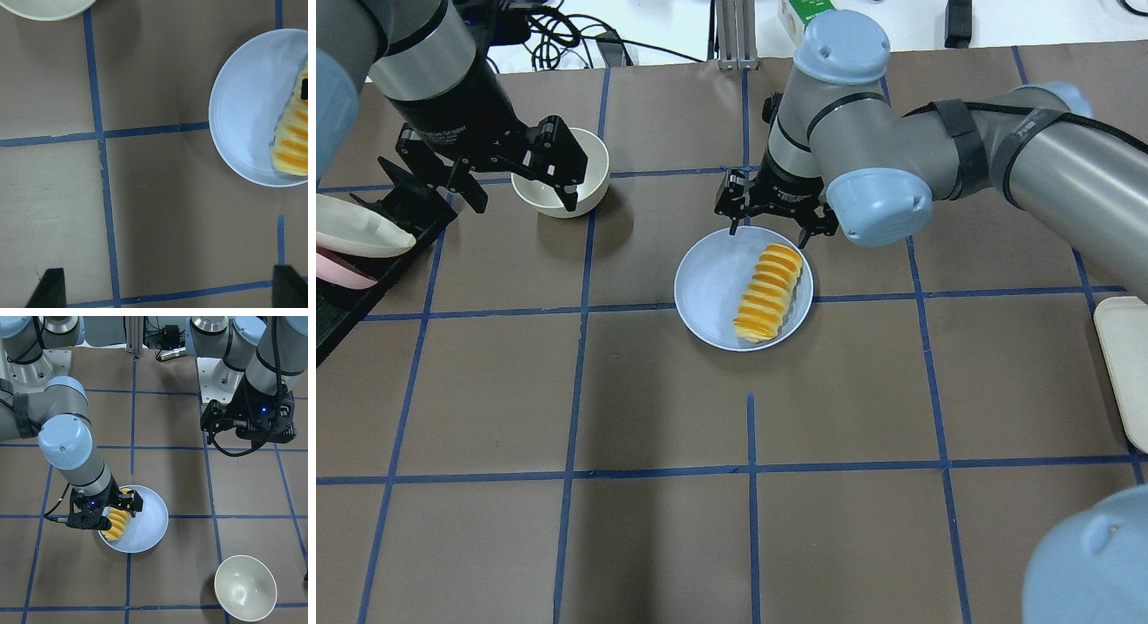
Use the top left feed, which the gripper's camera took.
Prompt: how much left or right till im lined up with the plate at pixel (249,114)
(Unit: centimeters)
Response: 13 cm right

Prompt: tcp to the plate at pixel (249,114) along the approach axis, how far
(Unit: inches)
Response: 12 in

